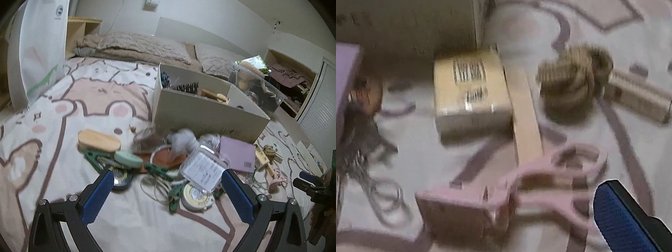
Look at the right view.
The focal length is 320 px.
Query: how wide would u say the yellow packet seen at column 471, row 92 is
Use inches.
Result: 2.1 inches
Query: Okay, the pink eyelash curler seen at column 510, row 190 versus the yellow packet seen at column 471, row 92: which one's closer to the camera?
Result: The pink eyelash curler is in front.
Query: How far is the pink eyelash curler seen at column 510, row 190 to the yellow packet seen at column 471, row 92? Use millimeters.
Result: They're about 80 millimeters apart.
